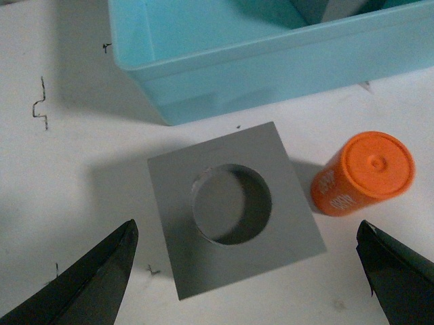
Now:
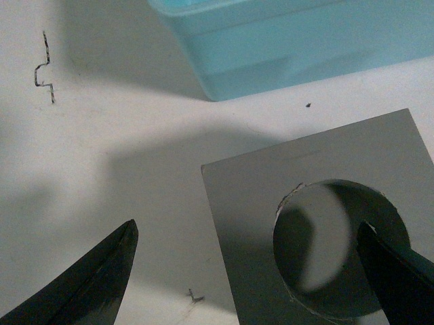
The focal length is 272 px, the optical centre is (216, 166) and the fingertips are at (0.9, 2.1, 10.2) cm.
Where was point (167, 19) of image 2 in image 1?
[126, 72]
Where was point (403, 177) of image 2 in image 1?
[268, 161]
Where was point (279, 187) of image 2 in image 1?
[194, 170]
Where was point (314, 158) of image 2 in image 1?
[216, 152]
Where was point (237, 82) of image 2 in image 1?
[183, 111]
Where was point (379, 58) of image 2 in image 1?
[283, 93]
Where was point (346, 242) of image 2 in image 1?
[242, 205]
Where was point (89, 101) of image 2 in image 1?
[75, 128]
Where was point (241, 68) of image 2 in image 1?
[183, 101]
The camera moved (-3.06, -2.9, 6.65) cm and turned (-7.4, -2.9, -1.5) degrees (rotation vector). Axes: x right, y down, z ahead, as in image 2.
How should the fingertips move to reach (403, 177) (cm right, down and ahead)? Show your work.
Match in image 1: (268, 161)
Lens distortion: small
Corrected for the turn = (268, 161) rotated by (7.4, 2.9, 1.5) degrees = (284, 127)
Disparity in x = 284 - 403 = -119 px
Pixels from centre = 284 - 216 = 68 px
Depth = (focal length * move right - pixels from centre * move ahead) / disparity = (272 * (-3.06) - 68 * 6.65) / (-119) = (-832.32 - 452.2) / (-119) = -1284.52 / (-119) = 10.8 cm
Right of the camera = (x - centre x) * depth / focal length = (403 - 216) * 10.8 / 272 = 7.4 cm
Down from the camera = (y - centre y) * depth / focal length = (177 - 166) * 10.8 / 272 = 0.4 cm
Offset = (right, down, depth) - fingertips = (7.4, 0.4, 10.8) - (0.9, 2.1, 10.2) = (6.5, -1.7, 0.6) cm
Would closing now pinch that exact spot? no
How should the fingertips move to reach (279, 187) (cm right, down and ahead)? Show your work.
Match in image 1: (194, 170)
Lens distortion: small
Corrected for the turn = (194, 170) rotated by (7.4, 2.9, 1.5) degrees = (208, 134)
Disparity in x = 208 - 279 = -71 px
Pixels from centre = 208 - 216 = -8 px
Depth = (focal length * move right - pixels from centre * move ahead) / disparity = (272 * (-3.06) - (-8) * 6.65) / (-71) = (-832.32 - (-53.2)) / (-71) = -779.12 / (-71) = 11.0 cm
Right of the camera = (x - centre x) * depth / focal length = (279 - 216) * 11.0 / 272 = 2.5 cm
Down from the camera = (y - centre y) * depth / focal length = (187 - 166) * 11.0 / 272 = 0.8 cm
Offset = (right, down, depth) - fingertips = (2.5, 0.8, 11.0) - (0.9, 2.1, 10.2) = (1.6, -1.3, 0.8) cm
Would closing now pinch that exact spot? maybe
